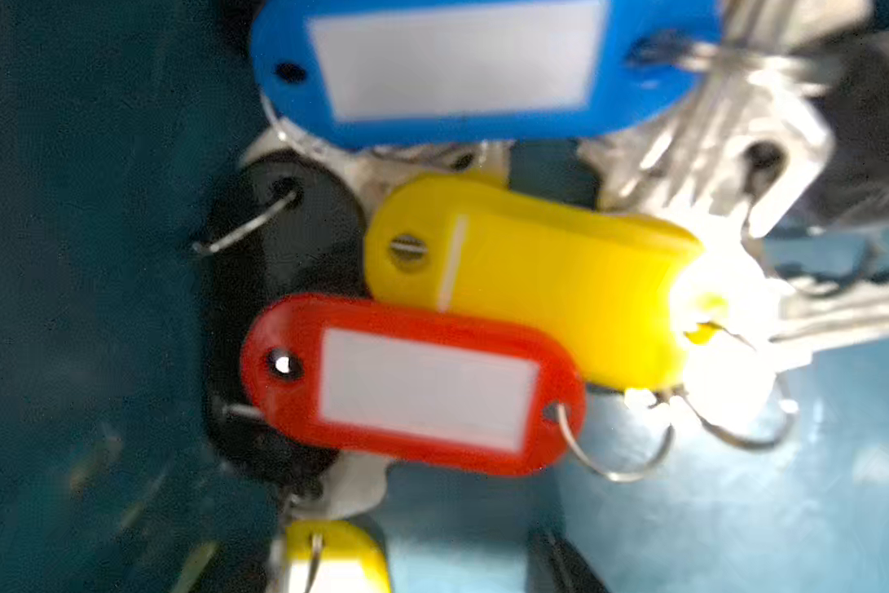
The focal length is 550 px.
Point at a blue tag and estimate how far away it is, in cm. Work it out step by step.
Pixel: (467, 46)
Endpoints: (253, 68), (719, 26)
Size in pixels = √((719 - 253)² + (68 - 26)²) = 468 px
Physical size ≈ 5.0 cm
Distance = focal length × physical size / size in pixels = 550 × 5.0 / 468 = 5.9 cm
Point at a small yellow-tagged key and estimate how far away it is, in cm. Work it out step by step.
Pixel: (473, 250)
Endpoints: (364, 245), (682, 314)
Size in pixels = √((682 - 364)² + (314 - 245)²) = 325 px
Physical size ≈ 4.0 cm
Distance = focal length × physical size / size in pixels = 550 × 4.0 / 325 = 6.8 cm
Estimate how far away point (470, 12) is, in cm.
5.5
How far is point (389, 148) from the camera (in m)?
0.068
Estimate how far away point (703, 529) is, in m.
0.087
